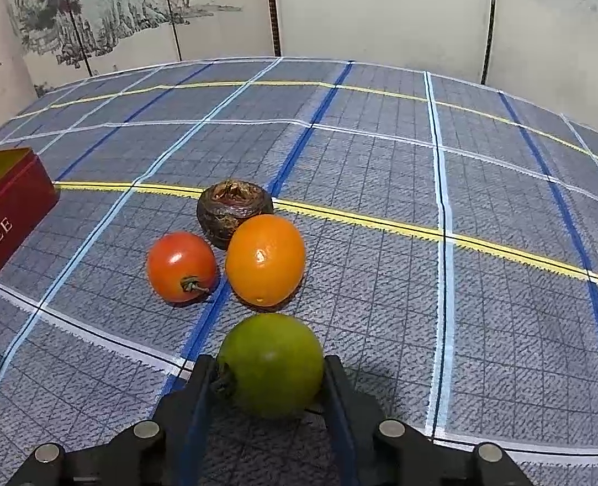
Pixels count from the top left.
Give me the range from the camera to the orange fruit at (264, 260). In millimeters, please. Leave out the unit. 132
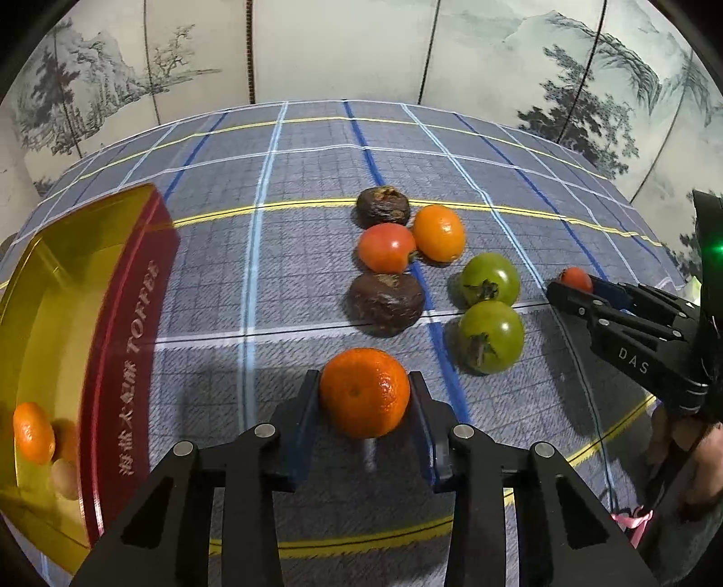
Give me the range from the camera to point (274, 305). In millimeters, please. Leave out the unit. 152
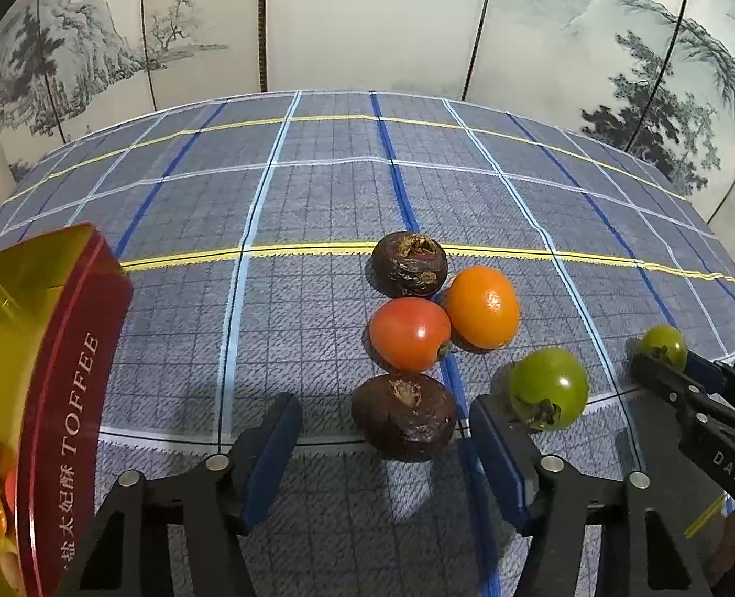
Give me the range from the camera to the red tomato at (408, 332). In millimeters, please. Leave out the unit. 125
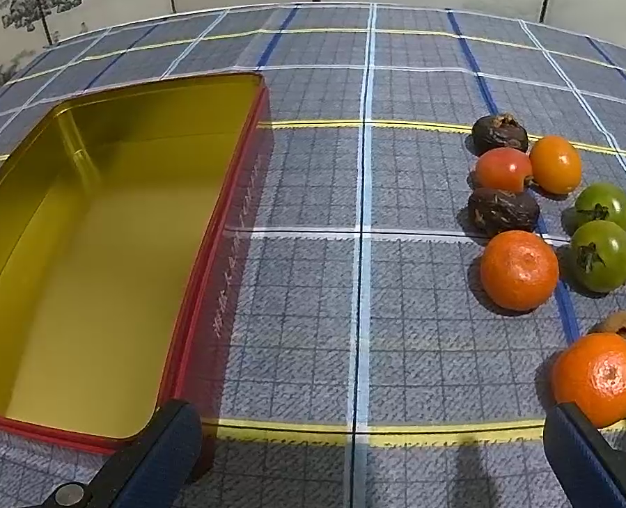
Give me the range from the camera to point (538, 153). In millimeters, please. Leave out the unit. 231
